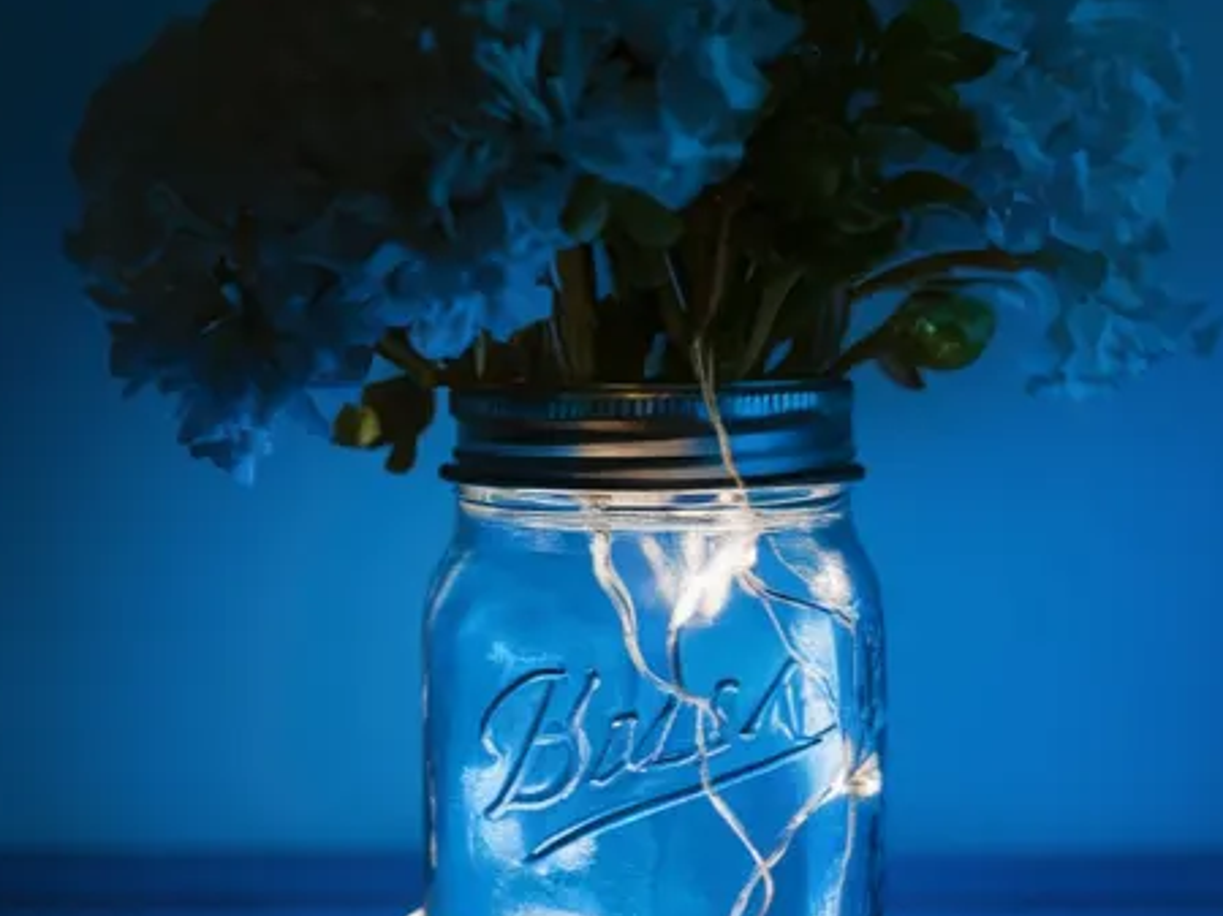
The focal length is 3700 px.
As far as I can tell, the jar lid is 65 cm from the camera.
Point x=653, y=868 lies at roughly 66 cm from the camera.
The white hydrangea bloom at x=411, y=129 sits 61 cm from the camera.
Measured point to point, the white hydrangea bloom at x=411, y=129 and the jar lid at x=656, y=436 are 7 cm apart.
